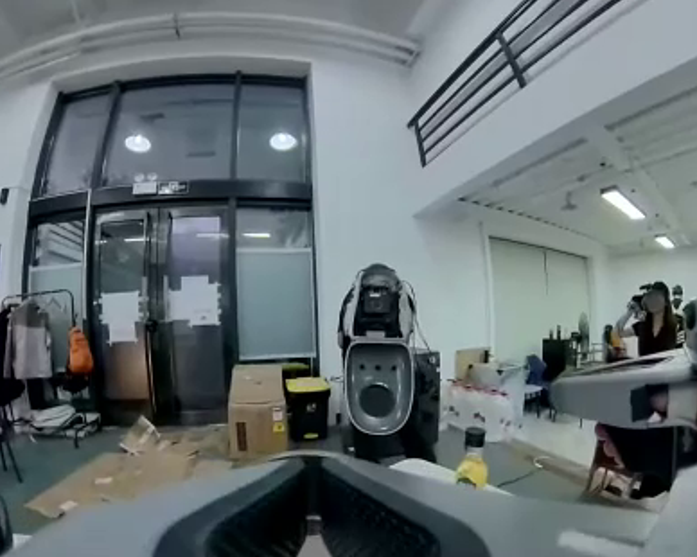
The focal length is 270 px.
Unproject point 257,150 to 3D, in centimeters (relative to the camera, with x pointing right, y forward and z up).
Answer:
(-104.0, 309.1, 158.1)

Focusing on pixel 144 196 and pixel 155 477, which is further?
pixel 144 196

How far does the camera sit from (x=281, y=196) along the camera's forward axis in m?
3.016

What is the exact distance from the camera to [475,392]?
2.404 meters

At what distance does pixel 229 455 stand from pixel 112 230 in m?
2.658

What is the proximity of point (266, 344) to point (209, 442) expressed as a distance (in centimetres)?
119.0

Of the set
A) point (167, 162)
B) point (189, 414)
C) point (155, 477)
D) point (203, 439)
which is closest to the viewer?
point (155, 477)

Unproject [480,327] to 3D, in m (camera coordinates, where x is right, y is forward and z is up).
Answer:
(1.714, 3.358, -0.589)

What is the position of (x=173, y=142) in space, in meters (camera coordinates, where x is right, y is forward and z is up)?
(-1.996, 2.753, 1.710)

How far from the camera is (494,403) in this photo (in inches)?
87.47

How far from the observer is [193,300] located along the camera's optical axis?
2.561m

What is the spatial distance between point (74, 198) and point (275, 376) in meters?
3.068

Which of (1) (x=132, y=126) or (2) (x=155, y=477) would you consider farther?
(1) (x=132, y=126)

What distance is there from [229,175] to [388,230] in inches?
75.60

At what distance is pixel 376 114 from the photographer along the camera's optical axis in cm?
333.8

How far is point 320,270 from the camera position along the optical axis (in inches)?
113.38

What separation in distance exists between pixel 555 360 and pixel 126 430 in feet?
18.191

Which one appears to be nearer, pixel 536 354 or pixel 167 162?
pixel 167 162

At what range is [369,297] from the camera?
141.8cm

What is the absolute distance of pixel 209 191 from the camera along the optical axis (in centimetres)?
273.3

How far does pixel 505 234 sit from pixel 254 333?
11.867 ft

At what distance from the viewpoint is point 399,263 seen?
122.10 inches

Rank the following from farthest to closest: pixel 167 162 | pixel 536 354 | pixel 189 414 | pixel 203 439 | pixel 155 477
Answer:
pixel 536 354
pixel 167 162
pixel 189 414
pixel 203 439
pixel 155 477
